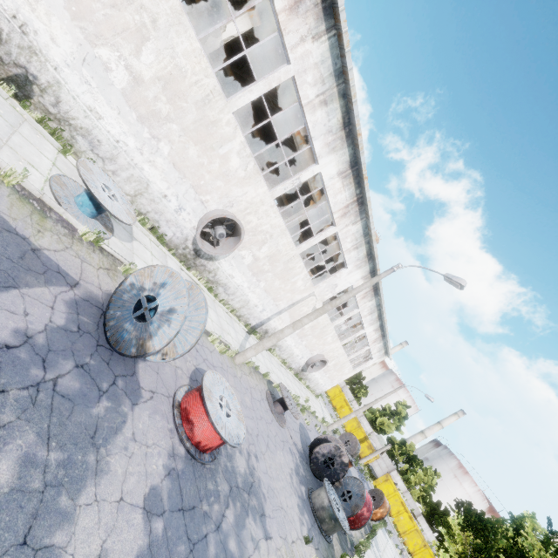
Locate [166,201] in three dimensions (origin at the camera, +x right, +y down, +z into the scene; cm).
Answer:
(-464, -317, 1147)

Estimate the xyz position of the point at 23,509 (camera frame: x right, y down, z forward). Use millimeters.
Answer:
(-2995, 2699, 3266)

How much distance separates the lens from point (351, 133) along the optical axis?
12.5 metres

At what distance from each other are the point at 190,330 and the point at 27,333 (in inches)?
113

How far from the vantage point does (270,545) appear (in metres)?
7.58

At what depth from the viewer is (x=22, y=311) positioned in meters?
4.59

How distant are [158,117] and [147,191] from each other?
8.95ft

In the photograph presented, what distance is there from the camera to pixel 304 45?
968cm

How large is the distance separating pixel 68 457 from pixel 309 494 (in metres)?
11.9

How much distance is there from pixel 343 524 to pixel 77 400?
488 inches

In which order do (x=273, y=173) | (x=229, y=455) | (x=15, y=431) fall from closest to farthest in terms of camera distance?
(x=15, y=431)
(x=229, y=455)
(x=273, y=173)

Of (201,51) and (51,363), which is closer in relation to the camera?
(51,363)

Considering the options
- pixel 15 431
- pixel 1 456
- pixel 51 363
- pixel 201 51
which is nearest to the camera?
pixel 1 456

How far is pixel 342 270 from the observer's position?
63.0 ft

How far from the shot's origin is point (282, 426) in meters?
14.2

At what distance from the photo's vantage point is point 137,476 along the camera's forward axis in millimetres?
4914

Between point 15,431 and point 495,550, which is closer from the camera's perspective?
point 15,431

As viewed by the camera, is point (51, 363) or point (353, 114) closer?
point (51, 363)

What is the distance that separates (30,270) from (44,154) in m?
4.56

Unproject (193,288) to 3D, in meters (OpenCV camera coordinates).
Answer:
(-2.12, 0.23, 6.97)

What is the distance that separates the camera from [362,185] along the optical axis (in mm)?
14508

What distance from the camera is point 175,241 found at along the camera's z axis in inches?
504

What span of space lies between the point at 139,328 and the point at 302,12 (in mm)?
10836
